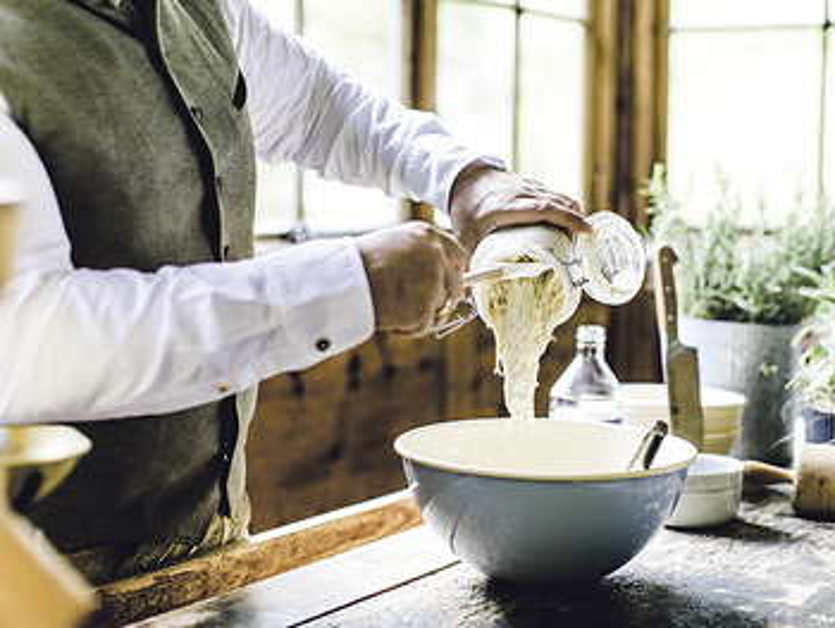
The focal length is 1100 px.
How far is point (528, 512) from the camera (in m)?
1.156
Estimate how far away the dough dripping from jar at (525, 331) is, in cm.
141.1
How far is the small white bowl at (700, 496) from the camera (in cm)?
150.2
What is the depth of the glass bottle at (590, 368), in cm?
171.9
